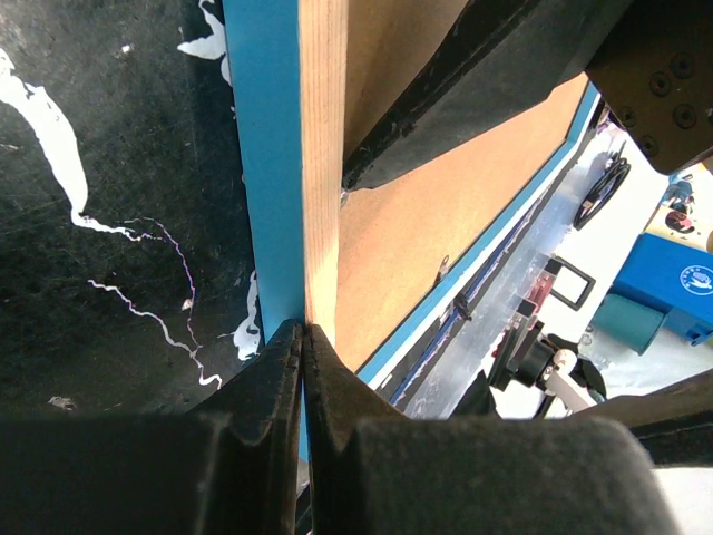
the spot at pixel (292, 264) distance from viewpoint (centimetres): 12.7
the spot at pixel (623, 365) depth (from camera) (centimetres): 251.6
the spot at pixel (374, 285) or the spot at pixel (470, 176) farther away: spot at pixel (470, 176)
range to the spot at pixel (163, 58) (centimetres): 8.5
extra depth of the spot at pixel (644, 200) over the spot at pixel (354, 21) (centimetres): 240.7
